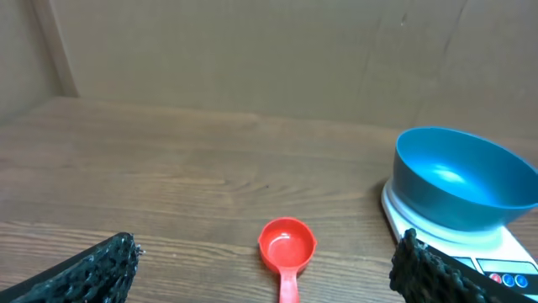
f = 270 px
Looking at this image, which object is farther from the gripper's fingertips: the orange-red scoop at pixel (287, 241) or the white scale at pixel (490, 251)? white scale
Does the gripper move toward the blue bowl at pixel (466, 183) when it travels right? (Y/N) Y
In the image, is the blue bowl at pixel (466, 183) up or down from the orange-red scoop at pixel (287, 241)? up
Does pushing the gripper 12 centimeters ahead make its fingertips overshoot the blue bowl at pixel (466, 183)? (Y/N) N
